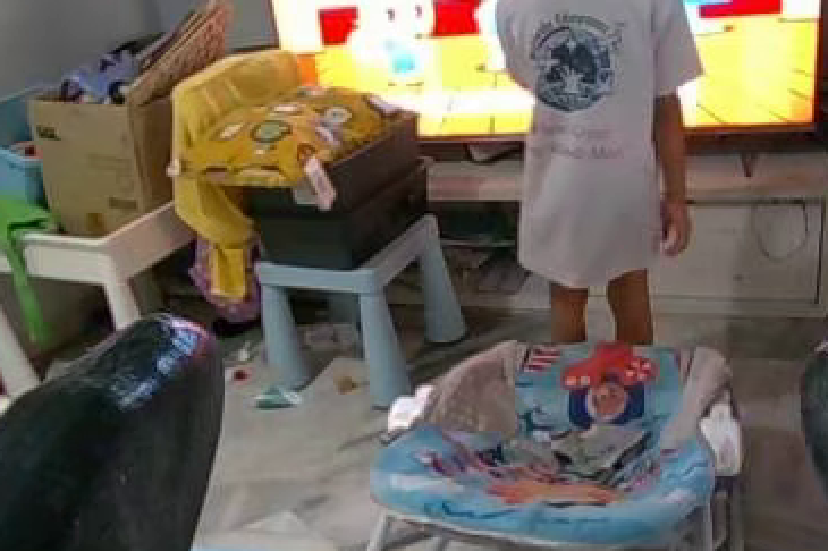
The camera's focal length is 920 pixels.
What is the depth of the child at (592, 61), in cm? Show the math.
Real size ~ 25.1 cm
Edges: (509, 69), (695, 52)
Size in pixels = sqrt((695 - 509)**2 + (69 - 52)**2) = 187 px
Distance = focal length * real size / size in pixels = 920 * 25.1 / 187 = 123.5 cm
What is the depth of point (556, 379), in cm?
137.2
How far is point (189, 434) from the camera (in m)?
0.091
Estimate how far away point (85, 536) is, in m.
0.068
